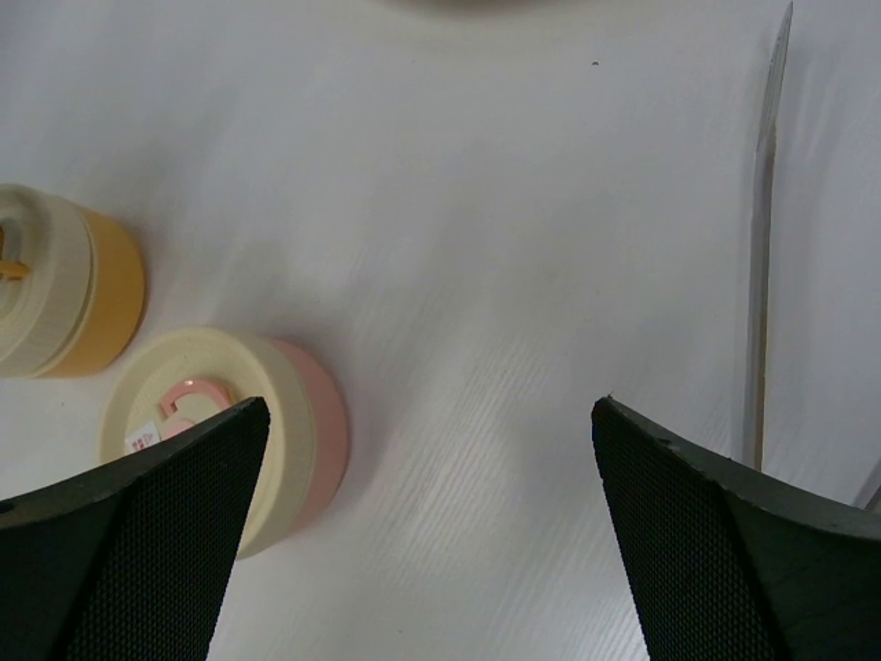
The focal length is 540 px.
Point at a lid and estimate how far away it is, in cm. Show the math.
Position in the image: (47, 244)
Opposite edges: (46, 196), (46, 362)
Apparent size = 362 − 196 = 166 px
Actual size ≈ 9.5 cm
Distance from the camera = focal length × actual size / apparent size = 540 × 9.5 / 166 = 30.9 cm
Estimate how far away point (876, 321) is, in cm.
21.8
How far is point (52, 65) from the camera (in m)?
0.414
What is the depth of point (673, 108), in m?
0.255
